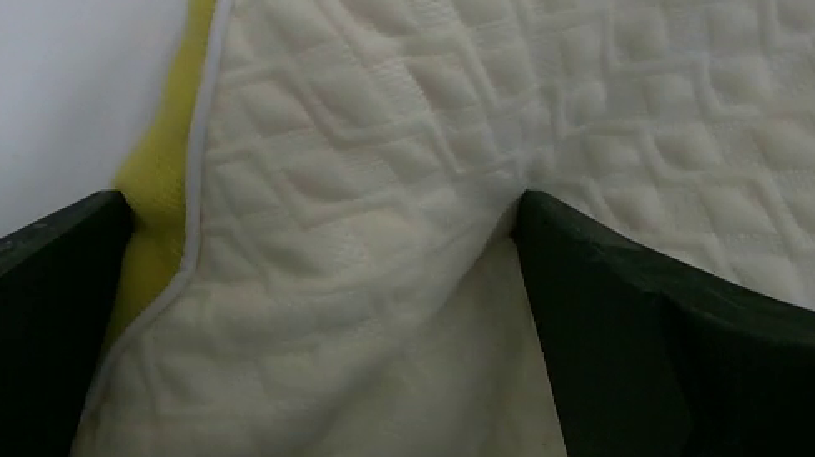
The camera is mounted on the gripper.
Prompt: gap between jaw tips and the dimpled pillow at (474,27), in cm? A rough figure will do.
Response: 5

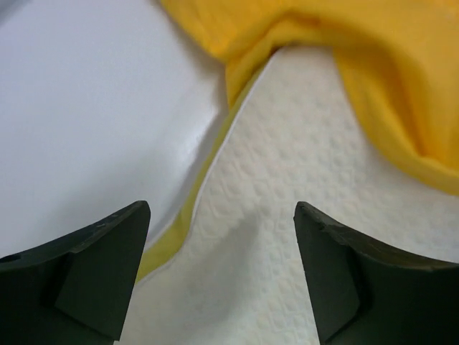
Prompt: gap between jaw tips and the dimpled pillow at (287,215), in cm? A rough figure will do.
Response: 7

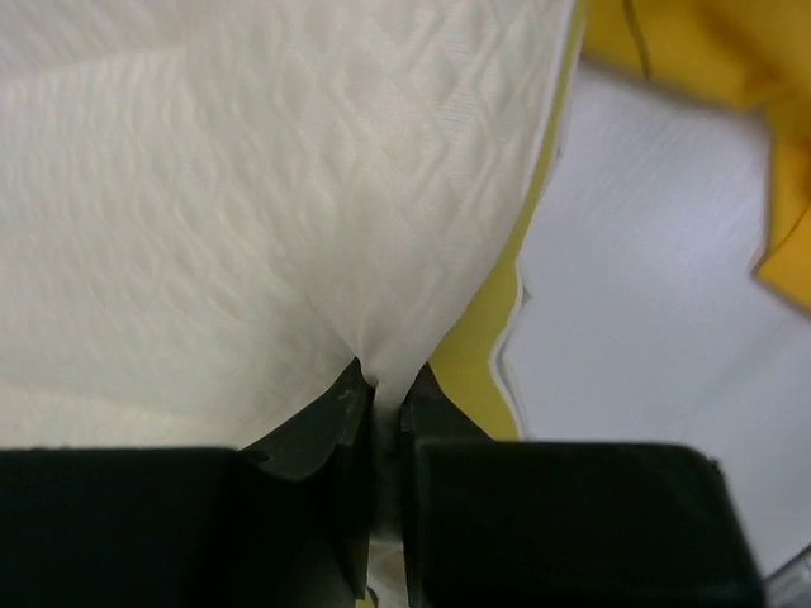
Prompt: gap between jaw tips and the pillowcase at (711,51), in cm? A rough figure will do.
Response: 19

